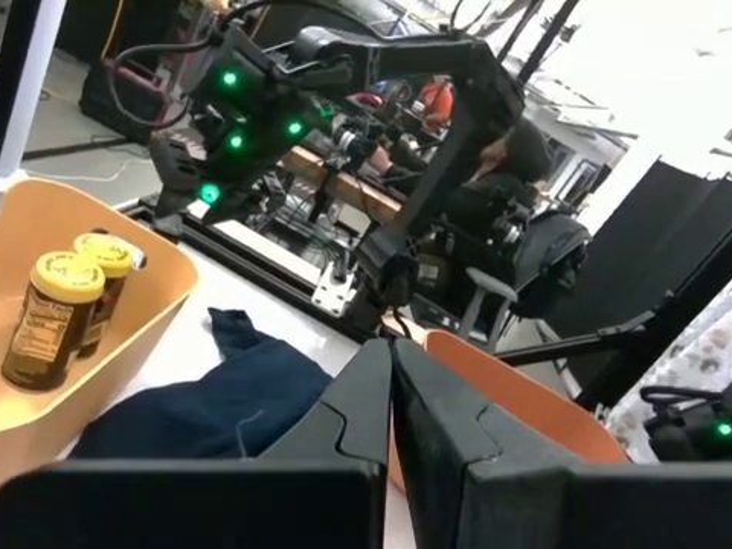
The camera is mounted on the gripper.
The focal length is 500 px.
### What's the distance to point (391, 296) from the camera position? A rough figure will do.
The camera is 722 millimetres from point (391, 296).

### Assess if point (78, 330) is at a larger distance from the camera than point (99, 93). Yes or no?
No

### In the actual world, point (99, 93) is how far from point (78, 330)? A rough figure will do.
It's about 3636 millimetres.

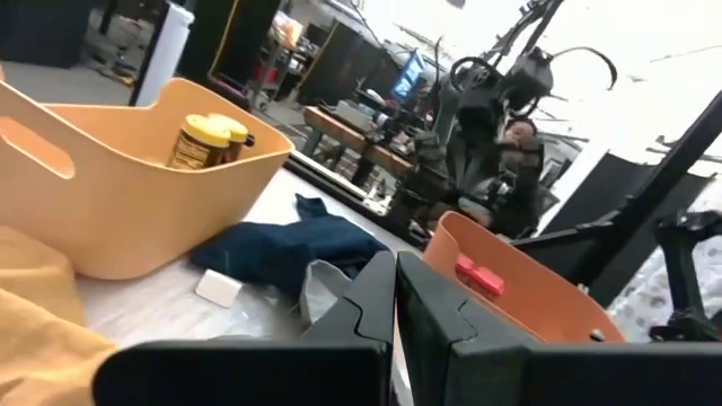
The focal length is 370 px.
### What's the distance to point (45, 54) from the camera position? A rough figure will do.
The camera is 2850 millimetres from point (45, 54).

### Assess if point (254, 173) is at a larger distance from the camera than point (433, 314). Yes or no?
Yes

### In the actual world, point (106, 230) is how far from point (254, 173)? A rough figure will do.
It's about 151 millimetres.

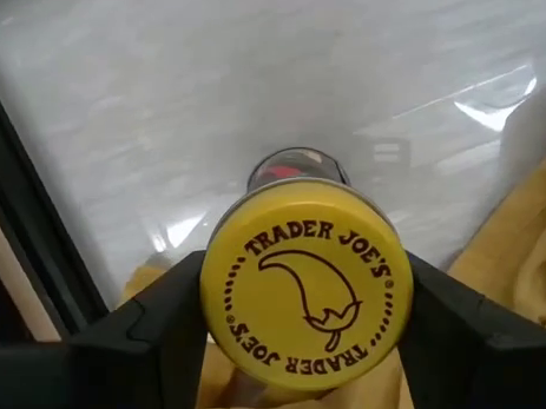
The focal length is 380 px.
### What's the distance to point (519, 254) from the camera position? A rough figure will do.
The camera is 175 millimetres from point (519, 254).

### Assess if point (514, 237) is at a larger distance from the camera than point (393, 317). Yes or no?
Yes

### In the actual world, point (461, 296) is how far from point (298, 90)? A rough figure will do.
It's about 123 millimetres.

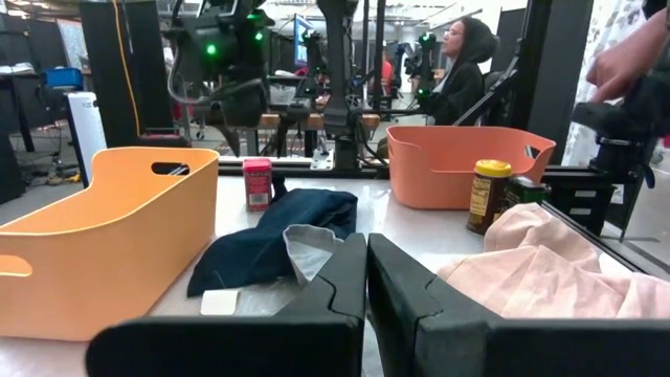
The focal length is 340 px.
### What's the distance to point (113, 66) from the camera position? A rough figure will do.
The camera is 3546 millimetres from point (113, 66).

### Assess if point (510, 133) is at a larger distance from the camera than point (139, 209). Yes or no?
Yes

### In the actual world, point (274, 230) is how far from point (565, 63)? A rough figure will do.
It's about 3109 millimetres.

